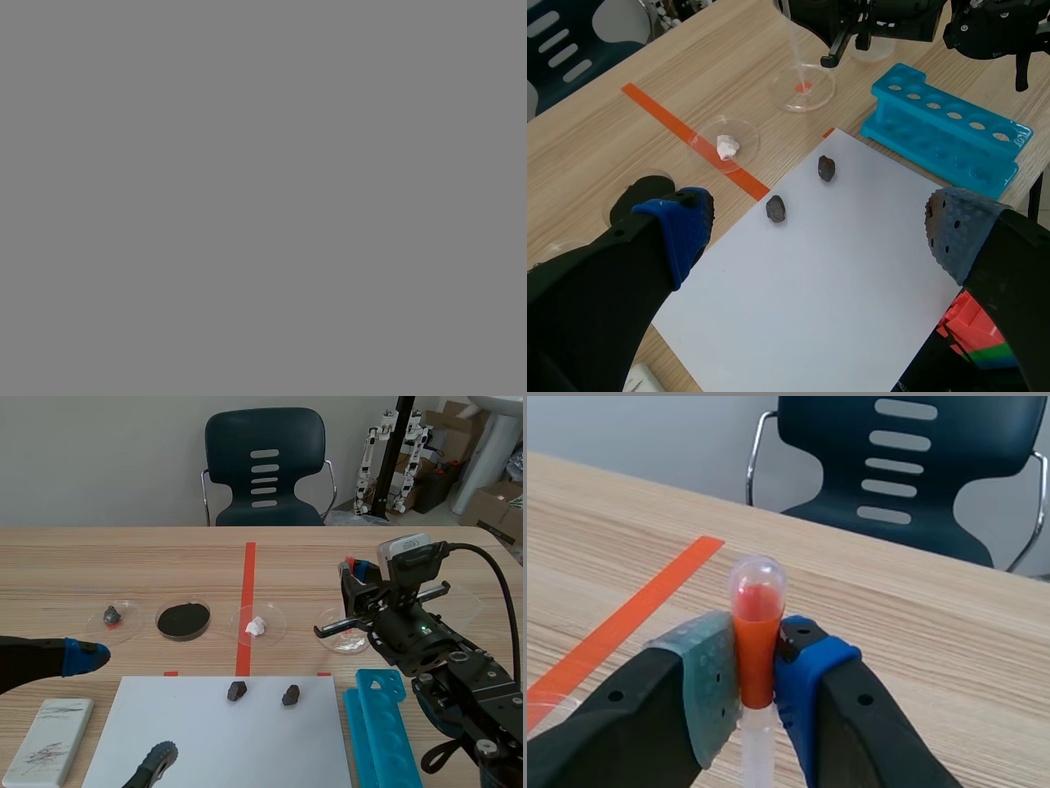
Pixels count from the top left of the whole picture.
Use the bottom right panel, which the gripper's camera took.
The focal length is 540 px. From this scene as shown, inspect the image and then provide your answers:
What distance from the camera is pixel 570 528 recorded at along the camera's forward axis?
0.407 m

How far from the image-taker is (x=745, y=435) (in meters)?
1.093

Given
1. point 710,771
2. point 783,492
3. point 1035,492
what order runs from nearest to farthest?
point 710,771
point 783,492
point 1035,492

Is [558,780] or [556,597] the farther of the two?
[556,597]

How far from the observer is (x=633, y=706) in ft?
0.267

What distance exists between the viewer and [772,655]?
4.50 inches

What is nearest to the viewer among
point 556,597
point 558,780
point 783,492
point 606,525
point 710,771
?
point 558,780

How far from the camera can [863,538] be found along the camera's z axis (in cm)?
43.1

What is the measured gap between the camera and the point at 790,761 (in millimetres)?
249

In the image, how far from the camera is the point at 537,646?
0.301m

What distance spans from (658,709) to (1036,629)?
324 millimetres

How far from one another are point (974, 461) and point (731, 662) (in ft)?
3.122

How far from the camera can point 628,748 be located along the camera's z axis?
0.260ft

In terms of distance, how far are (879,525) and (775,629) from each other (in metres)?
0.989

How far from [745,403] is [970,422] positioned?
0.421 meters

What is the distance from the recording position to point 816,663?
0.095 m

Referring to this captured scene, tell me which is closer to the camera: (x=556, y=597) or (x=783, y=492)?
(x=556, y=597)

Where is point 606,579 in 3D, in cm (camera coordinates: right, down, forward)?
(-11.9, -0.8, 35.7)

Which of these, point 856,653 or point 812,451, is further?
point 812,451

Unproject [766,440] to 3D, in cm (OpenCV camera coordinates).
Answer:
(-4.2, -30.5, 111.0)

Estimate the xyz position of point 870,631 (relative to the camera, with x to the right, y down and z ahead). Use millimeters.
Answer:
(51, 25, 335)

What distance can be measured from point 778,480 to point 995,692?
93.0cm

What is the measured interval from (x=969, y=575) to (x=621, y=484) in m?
0.299
